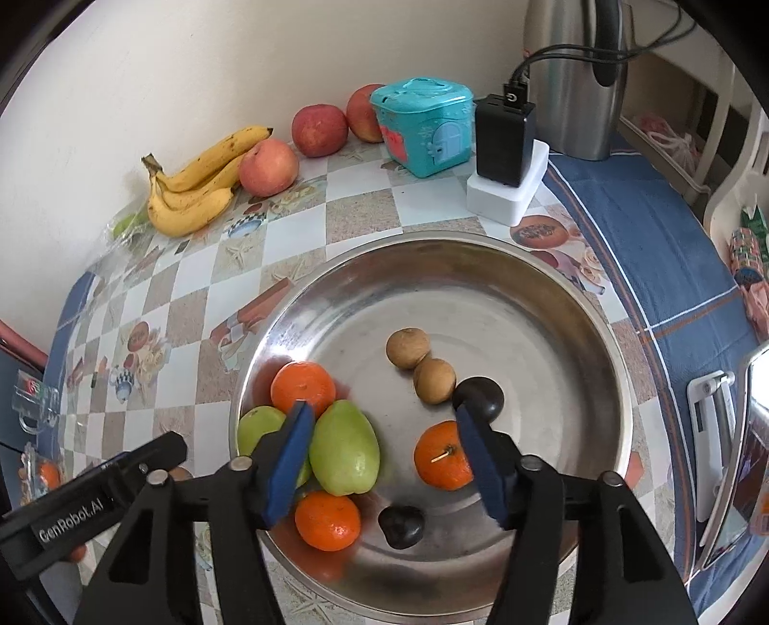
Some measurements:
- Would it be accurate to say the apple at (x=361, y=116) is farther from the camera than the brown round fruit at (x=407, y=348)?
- Yes.
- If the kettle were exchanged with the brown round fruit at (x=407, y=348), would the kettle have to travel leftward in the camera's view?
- Yes.
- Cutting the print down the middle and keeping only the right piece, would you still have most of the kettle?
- Yes.
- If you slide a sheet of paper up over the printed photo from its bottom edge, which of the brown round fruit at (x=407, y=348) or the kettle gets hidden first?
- The brown round fruit.
